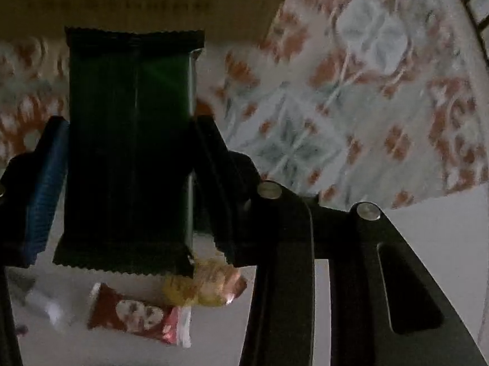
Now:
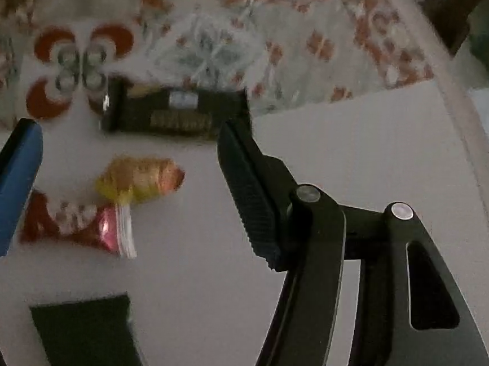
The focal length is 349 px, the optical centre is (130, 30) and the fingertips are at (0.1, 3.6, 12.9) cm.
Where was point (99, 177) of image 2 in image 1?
[168, 283]
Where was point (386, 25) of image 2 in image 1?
[461, 116]
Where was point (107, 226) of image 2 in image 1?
[170, 326]
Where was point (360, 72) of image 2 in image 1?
[426, 175]
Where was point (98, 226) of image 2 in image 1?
[163, 329]
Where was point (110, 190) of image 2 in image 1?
[177, 296]
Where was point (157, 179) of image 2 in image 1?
[221, 289]
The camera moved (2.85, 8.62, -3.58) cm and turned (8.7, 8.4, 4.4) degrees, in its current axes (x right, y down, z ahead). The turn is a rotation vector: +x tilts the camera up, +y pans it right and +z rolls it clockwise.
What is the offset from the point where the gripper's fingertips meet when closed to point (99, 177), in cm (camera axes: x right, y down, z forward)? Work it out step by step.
Match in image 1: (168, 283)
Lens distortion: too large to triangulate
Depth: about 18.0 cm
Right of the camera: about -1.7 cm
Down from the camera: about 8.1 cm
From the fingertips = (right, down, depth) - fingertips = (-1.7, 8.1, 18.0) - (0.1, 3.6, 12.9) = (-1.8, 4.5, 5.1) cm
Is that point where the fingertips would close? no
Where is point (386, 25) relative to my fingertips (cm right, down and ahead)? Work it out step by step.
Match in image 1: (461, 116)
Lens distortion: too large to triangulate
Depth: about 24.7 cm
Right of the camera: about 22.6 cm
Down from the camera: about -0.5 cm
From the fingertips = (right, down, depth) - fingertips = (22.6, -0.5, 24.7) - (0.1, 3.6, 12.9) = (22.5, -4.1, 11.8) cm
Is that point where the fingertips would close? no
